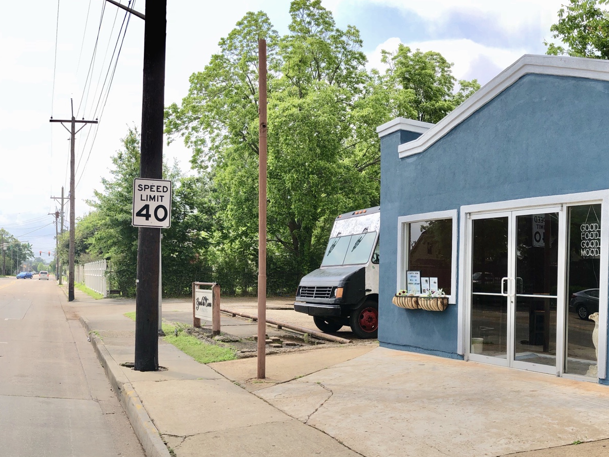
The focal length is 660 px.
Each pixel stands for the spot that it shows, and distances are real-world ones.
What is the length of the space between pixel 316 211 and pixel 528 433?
24021mm

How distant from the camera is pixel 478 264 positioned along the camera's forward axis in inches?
403

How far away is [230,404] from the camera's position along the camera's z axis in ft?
26.7

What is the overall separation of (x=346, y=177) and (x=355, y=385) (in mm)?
21159

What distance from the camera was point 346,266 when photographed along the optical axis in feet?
52.5

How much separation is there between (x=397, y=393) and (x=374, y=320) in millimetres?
7163

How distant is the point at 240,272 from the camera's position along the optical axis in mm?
37576

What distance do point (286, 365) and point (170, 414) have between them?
11.4ft

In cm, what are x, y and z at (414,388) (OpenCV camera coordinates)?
(143, 208, 845)

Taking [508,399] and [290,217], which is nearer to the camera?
[508,399]

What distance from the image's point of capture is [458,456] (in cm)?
558

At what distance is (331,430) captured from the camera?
21.9ft

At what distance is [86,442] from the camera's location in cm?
713

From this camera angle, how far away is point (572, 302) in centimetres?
853

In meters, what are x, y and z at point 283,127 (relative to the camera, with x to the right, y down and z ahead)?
(-0.82, -4.30, 28.41)

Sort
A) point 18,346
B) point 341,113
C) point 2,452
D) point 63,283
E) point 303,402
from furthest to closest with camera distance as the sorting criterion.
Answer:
1. point 63,283
2. point 341,113
3. point 18,346
4. point 303,402
5. point 2,452

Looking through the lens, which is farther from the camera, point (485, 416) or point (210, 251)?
point (210, 251)

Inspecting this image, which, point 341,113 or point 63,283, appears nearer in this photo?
point 341,113

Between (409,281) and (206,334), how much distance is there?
6123 millimetres

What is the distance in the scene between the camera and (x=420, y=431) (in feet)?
21.1

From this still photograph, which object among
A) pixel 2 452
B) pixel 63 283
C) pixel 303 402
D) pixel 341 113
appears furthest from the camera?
pixel 63 283

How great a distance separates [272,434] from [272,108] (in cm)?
2421

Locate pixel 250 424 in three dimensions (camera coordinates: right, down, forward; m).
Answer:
(-0.54, 2.04, 7.05)
